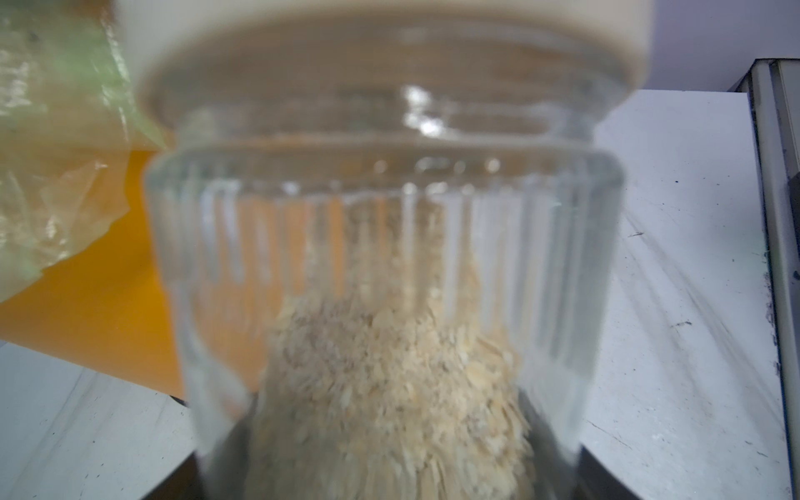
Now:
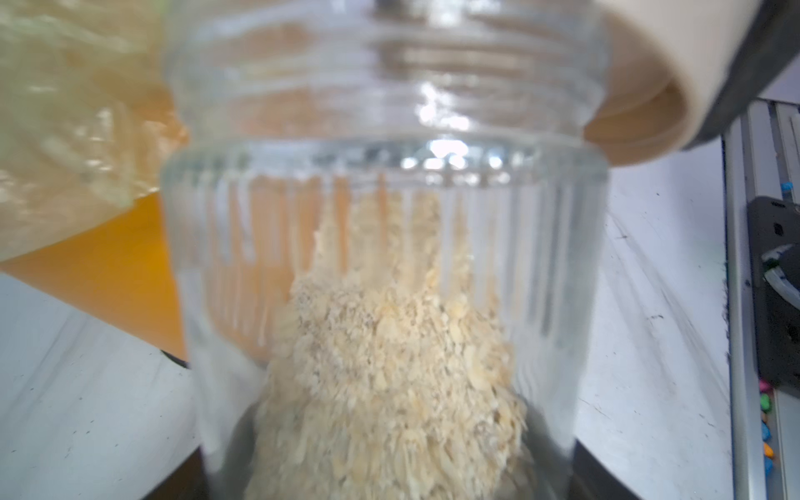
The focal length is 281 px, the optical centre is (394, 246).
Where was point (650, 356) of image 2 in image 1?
[677, 371]
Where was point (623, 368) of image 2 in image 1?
[646, 387]
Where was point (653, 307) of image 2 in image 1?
[678, 313]
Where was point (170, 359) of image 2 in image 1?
[172, 399]
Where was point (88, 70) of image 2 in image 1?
out of view
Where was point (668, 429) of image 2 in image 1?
[705, 460]
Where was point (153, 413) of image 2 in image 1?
[156, 455]
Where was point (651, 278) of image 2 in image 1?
[674, 279]
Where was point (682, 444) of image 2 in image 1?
[725, 479]
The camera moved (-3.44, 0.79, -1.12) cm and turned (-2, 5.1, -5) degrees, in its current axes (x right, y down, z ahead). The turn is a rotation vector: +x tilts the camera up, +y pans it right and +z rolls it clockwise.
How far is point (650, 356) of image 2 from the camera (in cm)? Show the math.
Match in image 1: (677, 371)
Lens distortion: small
Without the rotation = (677, 371) rotated by (2, -5.1, 5) degrees = (617, 371)
Disparity in x = 617 - 650 = -33 px
Pixels from centre = 617 - 394 = 223 px
Depth = (focal length * move right - pixels from centre * move ahead) / disparity = (281 * (-3.44) - 223 * (-1.12)) / (-33) = (-966.64 - (-249.76)) / (-33) = -716.88 / (-33) = 21.7 cm
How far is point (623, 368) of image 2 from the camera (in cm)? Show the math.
Match in image 1: (646, 387)
Lens distortion: small, but non-square pixels can throw off triangulation
Depth ~ 22.3 cm
